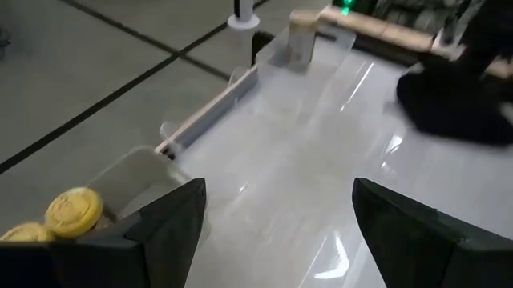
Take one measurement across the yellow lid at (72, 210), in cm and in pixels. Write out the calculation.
Physical size ≈ 4.8 cm
Edges: (56, 198), (92, 226)
Size in the image = √((92 - 56)² + (226 - 198)²) = 46 px
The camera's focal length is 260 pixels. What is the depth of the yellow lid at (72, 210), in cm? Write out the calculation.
Distance = focal length · physical size / size in the image = 260 · 4.8 / 46 = 27.1 cm
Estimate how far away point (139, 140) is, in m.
1.493
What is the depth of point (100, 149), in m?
1.453
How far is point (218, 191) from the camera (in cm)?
39.8
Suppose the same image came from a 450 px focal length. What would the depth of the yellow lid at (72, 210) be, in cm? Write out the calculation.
Distance = focal length · physical size / size in the image = 450 · 4.8 / 46 = 47.0 cm
